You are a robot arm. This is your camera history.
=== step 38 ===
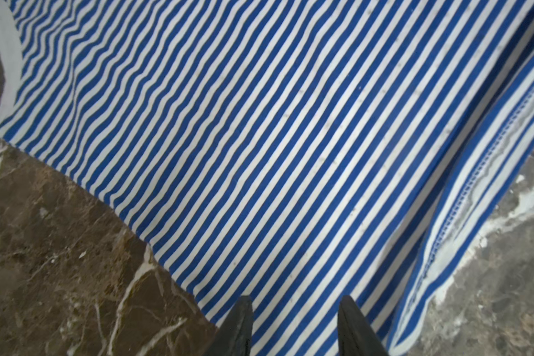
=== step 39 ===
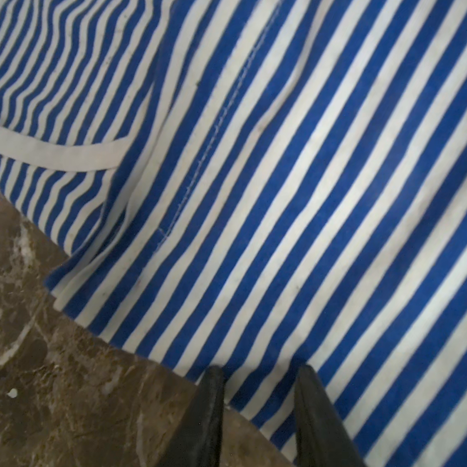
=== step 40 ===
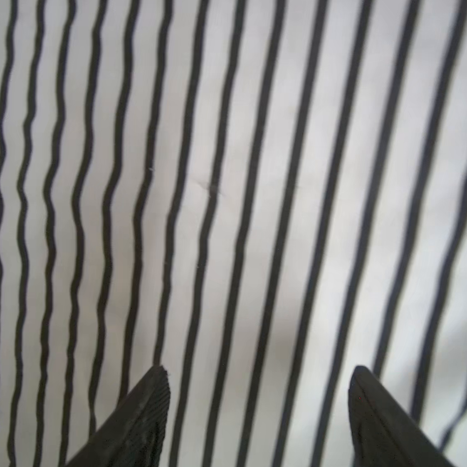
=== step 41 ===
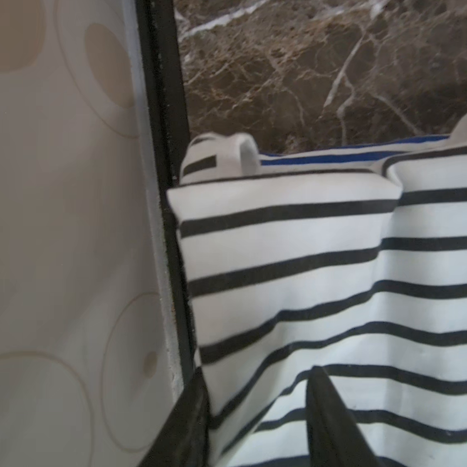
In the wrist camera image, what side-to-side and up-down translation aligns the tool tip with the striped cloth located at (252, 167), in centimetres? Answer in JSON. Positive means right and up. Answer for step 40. {"right_cm": -0.3, "up_cm": 4.9}
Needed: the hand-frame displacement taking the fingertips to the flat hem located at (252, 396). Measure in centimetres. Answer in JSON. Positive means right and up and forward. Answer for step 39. {"right_cm": -0.2, "up_cm": -1.2, "forward_cm": 0.2}
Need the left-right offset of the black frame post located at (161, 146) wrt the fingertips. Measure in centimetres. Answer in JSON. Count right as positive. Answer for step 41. {"right_cm": -8.6}
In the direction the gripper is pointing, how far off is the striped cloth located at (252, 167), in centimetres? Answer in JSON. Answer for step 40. {"answer_cm": 6.9}
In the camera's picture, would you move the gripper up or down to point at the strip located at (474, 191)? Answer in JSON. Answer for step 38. {"answer": "up"}
